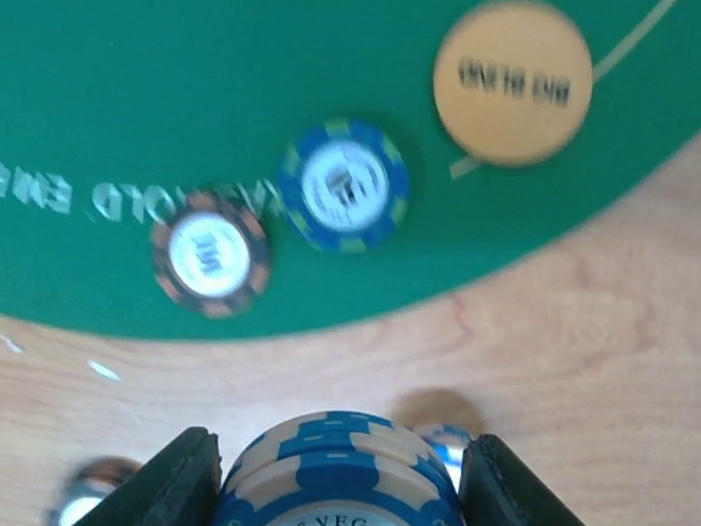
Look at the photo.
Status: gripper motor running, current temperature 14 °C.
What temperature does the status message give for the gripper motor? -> 14 °C
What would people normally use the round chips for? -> They are used for placing bets in games like poker.
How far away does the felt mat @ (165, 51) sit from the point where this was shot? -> Around 7.3 in.
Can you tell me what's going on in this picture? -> A black gripper is at some blue and white poker chips beside a green poker mat, which has more chips and an orange disc on it, all on a wooden table.
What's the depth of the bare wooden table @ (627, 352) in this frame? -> The depth is 7.5 in.
